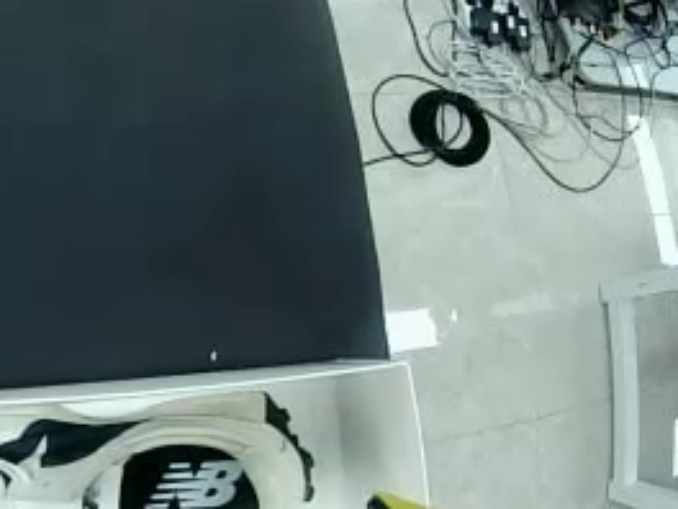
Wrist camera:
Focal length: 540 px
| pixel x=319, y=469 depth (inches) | 13.7 |
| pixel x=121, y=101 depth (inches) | 14.6 |
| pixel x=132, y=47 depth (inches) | 15.0 |
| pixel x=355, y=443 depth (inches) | 12.7 |
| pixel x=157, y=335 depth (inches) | 13.6 |
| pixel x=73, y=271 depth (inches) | 13.4 |
